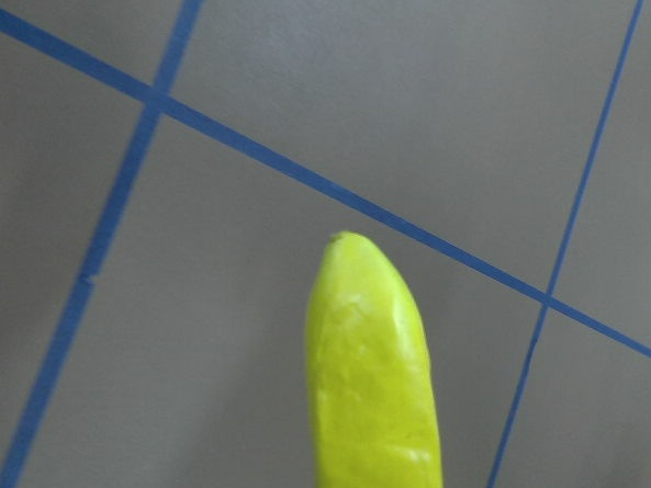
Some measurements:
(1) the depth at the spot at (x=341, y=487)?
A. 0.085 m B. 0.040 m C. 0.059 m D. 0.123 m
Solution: D. 0.123 m
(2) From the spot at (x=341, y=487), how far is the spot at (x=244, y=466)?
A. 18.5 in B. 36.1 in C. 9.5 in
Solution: C. 9.5 in
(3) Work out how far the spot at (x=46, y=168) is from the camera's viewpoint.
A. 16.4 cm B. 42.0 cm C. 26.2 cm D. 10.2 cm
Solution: C. 26.2 cm
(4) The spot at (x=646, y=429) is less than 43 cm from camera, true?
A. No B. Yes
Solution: A. No
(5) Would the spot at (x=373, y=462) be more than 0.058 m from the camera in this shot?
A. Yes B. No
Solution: A. Yes
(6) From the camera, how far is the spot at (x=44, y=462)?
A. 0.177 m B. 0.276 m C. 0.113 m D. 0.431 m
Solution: B. 0.276 m
